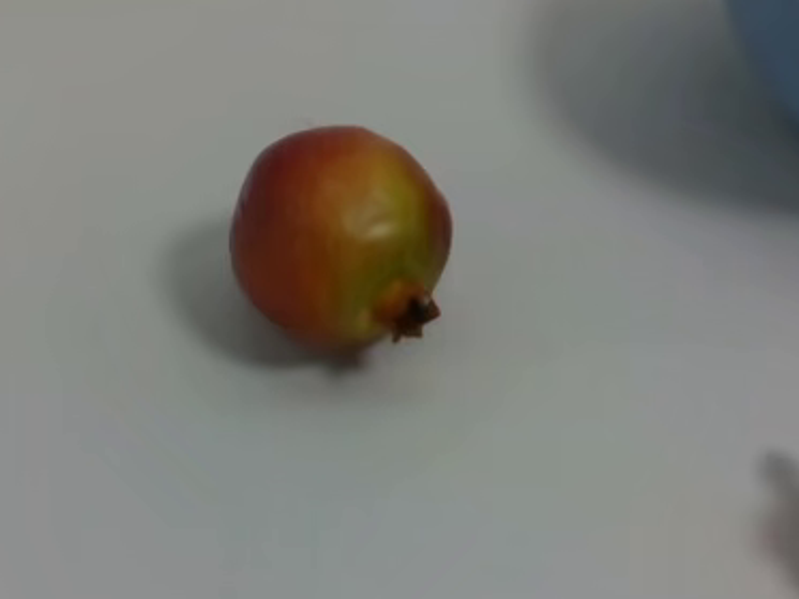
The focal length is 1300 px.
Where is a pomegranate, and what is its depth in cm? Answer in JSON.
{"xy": [339, 221], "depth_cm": 36.0}
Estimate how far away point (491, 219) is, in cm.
46.2
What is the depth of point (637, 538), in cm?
37.3
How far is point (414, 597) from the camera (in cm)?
36.1
